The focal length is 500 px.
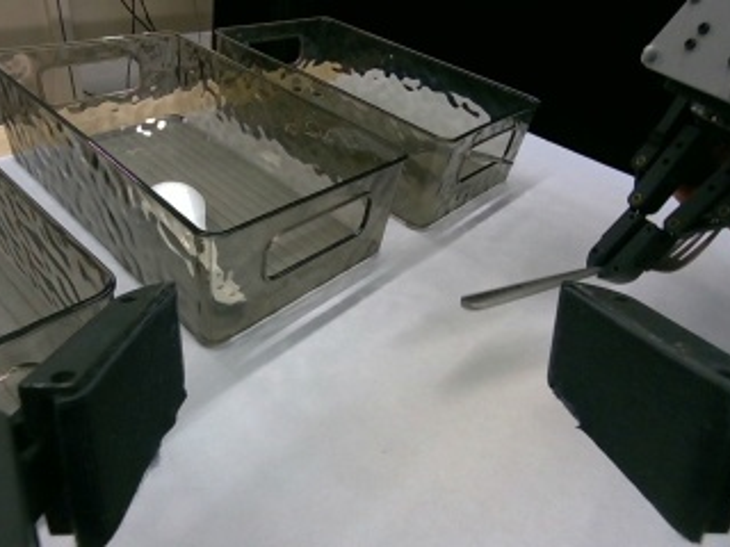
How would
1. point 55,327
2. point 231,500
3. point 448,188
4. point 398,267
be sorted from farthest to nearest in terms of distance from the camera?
point 448,188 > point 398,267 > point 231,500 > point 55,327

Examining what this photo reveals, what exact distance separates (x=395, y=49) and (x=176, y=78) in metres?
0.220

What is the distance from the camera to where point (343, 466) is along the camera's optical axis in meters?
0.224

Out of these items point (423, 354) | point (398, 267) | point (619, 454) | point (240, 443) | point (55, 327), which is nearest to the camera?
point (619, 454)

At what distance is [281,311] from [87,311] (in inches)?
5.12

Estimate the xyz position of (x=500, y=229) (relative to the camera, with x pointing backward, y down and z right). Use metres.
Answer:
(-0.408, -0.036, 0.108)

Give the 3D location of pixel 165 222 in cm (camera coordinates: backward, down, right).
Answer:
(-22.8, -2.4, -9.5)

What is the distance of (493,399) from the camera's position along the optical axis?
0.272 metres

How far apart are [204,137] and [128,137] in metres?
0.063

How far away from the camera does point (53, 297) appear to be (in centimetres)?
24.5

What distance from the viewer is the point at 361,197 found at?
287 millimetres

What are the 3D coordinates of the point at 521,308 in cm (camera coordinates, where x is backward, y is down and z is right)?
(-33.6, 2.3, 10.3)

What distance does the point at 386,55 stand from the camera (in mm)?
512

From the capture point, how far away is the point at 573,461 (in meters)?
0.252

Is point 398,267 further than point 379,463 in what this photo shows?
Yes

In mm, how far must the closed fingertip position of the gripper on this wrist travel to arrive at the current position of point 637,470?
58

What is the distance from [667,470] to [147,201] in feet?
0.745

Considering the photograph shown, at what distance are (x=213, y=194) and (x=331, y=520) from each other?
25.1 centimetres

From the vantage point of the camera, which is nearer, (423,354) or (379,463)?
(379,463)

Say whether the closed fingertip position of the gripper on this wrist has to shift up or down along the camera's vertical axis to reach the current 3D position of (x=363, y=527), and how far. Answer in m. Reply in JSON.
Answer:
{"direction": "down", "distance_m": 0.098}

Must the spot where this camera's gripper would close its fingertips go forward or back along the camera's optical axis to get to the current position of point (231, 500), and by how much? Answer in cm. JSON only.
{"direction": "forward", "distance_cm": 8.7}

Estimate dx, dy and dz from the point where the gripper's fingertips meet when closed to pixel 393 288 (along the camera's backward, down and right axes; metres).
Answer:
(-0.213, 0.002, 0.017)

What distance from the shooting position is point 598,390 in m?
0.087

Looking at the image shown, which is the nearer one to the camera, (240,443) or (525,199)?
(240,443)

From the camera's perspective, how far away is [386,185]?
0.304 meters

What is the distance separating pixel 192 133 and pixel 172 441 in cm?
30.6

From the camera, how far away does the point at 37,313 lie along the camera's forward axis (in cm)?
25.0
